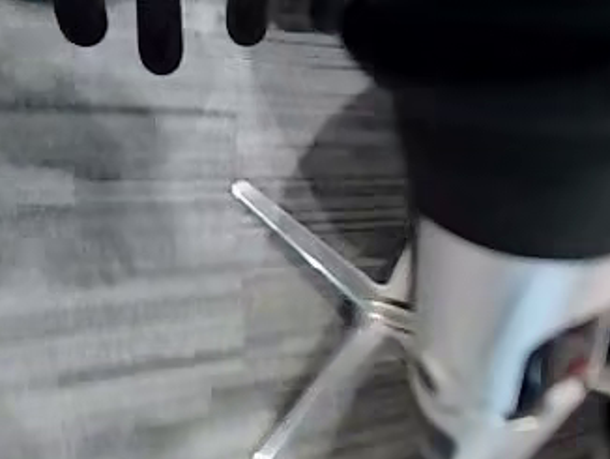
Of the two, the point at 307,375 and the point at 159,313, the one nearest the camera is the point at 159,313.
Of the two, the point at 111,193 and the point at 326,448, the one nearest the camera is the point at 111,193.
Of the two, the point at 32,347 and the point at 459,94, the one nearest the camera is the point at 459,94.
The distance separating the point at 169,190 and the point at 159,313 is roughly 0.134 m.
Along the camera's viewing axis, the point at 169,190 is 0.602 m out.
The 3D distance between the point at 459,94 and the point at 32,347 comes to 0.571 m.
